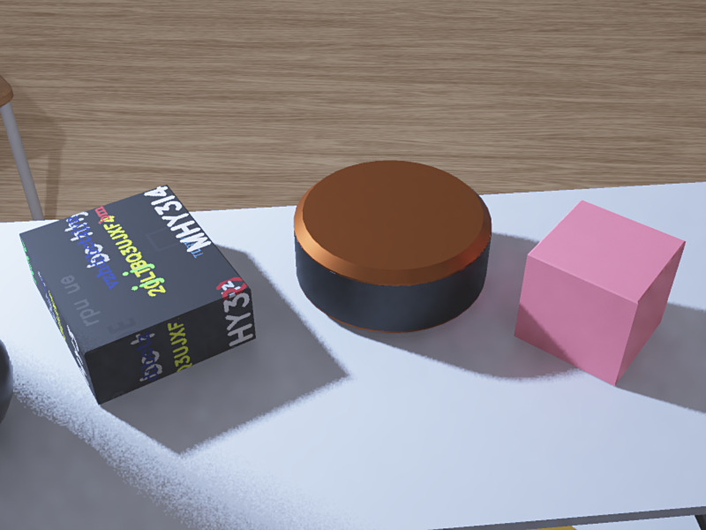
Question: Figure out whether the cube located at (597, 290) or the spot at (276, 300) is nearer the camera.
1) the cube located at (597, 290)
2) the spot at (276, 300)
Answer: 1)

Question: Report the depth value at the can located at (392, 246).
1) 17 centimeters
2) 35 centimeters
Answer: 2)

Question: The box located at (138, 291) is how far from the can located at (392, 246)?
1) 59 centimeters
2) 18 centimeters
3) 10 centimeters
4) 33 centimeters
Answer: 3)

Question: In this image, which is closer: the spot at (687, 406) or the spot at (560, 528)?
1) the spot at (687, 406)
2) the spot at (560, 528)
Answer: 1)

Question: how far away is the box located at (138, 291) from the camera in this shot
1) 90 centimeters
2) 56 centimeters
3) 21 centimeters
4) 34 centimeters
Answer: 4)

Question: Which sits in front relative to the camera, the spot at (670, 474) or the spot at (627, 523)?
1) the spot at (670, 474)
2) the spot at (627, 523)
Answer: 1)

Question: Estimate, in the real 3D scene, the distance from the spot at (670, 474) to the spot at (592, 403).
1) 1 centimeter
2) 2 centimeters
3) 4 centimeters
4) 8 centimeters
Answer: 3)

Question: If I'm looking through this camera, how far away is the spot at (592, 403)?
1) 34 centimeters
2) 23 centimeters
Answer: 1)

